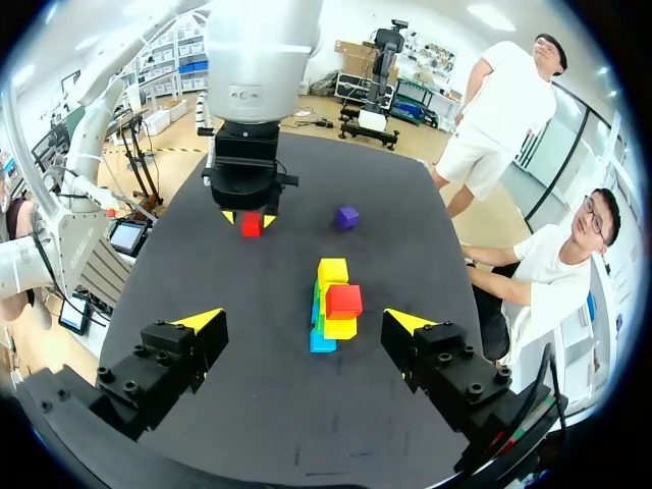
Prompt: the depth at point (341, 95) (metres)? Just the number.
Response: 2.841

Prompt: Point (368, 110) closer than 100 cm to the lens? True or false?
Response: false

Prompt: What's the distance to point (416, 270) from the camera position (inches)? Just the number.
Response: 14.5

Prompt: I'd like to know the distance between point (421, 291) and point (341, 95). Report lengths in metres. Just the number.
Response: 3.432

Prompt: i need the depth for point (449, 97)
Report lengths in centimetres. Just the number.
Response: 285.1

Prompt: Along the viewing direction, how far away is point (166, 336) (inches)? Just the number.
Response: 2.4

